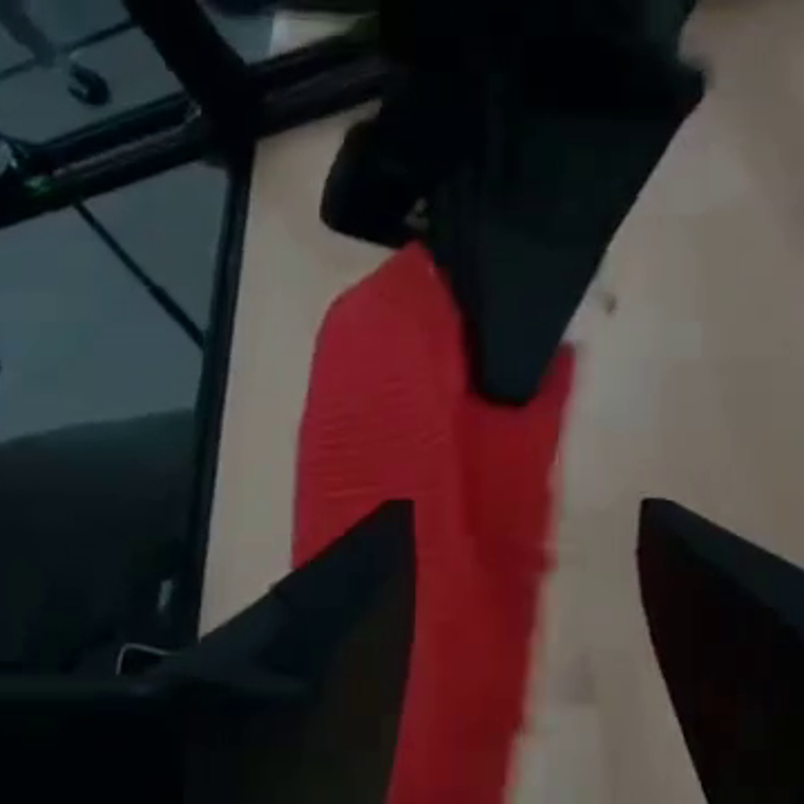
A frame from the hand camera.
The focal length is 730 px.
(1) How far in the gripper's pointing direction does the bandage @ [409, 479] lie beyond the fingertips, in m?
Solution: approx. 0.030 m
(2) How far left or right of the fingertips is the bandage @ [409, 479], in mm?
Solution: left 20 mm
